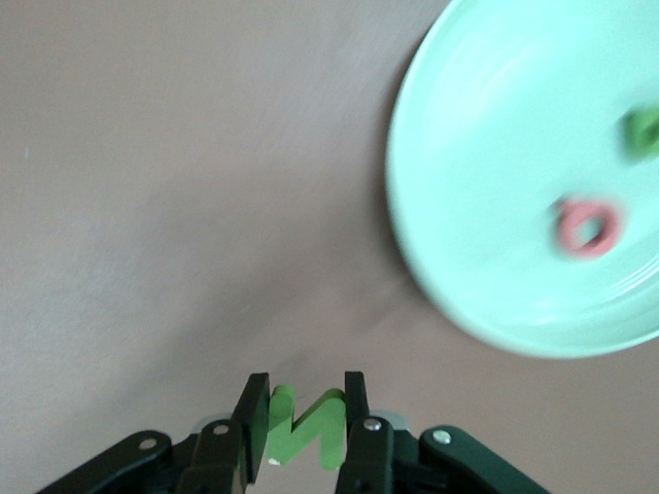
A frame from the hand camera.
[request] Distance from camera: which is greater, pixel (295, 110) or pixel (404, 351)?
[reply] pixel (404, 351)
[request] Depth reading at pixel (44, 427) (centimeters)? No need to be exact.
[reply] 23 centimetres
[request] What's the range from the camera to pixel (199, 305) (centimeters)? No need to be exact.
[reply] 22 centimetres
